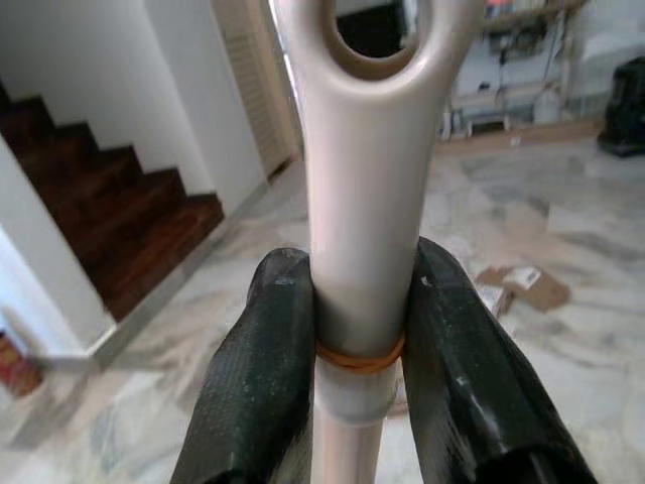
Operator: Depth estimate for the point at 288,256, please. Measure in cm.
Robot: 8.6 cm, roughly.
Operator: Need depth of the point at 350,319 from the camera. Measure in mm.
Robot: The point at 350,319 sits about 79 mm away.
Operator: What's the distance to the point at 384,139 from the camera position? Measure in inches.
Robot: Close to 2.4 in.
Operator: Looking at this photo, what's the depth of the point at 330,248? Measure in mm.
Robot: 73 mm, roughly.
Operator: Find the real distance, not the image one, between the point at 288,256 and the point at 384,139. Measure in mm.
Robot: Close to 35 mm.
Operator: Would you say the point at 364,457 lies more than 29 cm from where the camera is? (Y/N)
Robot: N
